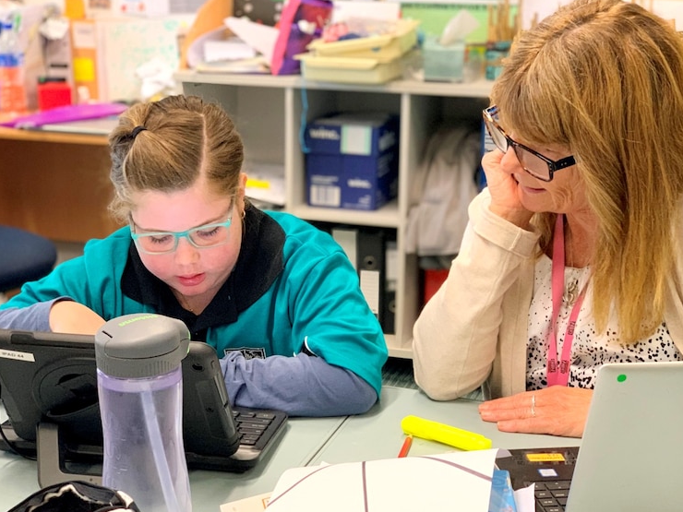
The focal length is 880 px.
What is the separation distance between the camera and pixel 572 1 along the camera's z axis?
1309 mm

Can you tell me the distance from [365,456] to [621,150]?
55cm

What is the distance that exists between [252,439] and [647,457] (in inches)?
20.4

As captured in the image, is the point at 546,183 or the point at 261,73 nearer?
the point at 546,183

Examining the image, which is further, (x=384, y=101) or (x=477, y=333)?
(x=384, y=101)

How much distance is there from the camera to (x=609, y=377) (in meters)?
0.85

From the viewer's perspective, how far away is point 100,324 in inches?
51.2

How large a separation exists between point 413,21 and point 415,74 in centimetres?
16

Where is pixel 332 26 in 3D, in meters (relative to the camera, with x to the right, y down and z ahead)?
(-0.03, -0.68, 2.60)

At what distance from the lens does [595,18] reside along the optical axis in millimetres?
1242

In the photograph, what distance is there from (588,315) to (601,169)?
260 millimetres

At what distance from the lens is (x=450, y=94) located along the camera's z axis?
2488mm

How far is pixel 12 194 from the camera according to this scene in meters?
3.66

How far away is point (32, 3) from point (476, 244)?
2.75 metres

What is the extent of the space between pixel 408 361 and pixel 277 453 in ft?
5.73

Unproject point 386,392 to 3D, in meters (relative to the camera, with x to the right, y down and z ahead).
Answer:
(0.07, 0.21, 1.38)

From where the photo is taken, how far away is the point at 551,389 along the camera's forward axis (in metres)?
1.29

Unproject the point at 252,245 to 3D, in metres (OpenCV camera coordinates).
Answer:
(-0.14, -0.02, 1.43)

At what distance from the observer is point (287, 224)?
4.98 feet

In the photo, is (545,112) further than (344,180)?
No

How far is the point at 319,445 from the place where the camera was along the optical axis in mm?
1209
